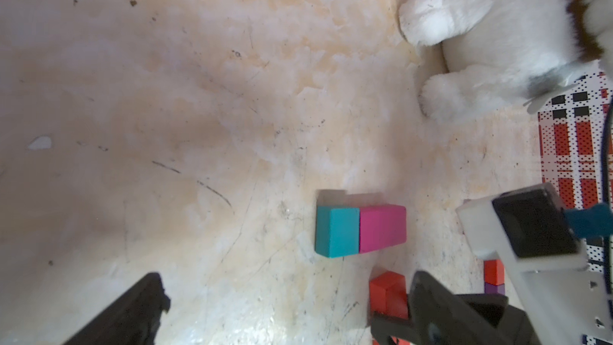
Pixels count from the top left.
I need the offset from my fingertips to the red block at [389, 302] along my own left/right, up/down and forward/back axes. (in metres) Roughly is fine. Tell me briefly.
0.08 metres to the right, 0.11 metres down and 0.06 metres forward.
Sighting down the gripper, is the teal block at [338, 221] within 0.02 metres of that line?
no
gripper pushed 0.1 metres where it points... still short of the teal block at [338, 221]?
no
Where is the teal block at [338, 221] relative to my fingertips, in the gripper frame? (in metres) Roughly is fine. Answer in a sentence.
You'd move 0.04 metres to the right, 0.04 metres down and 0.07 metres forward.
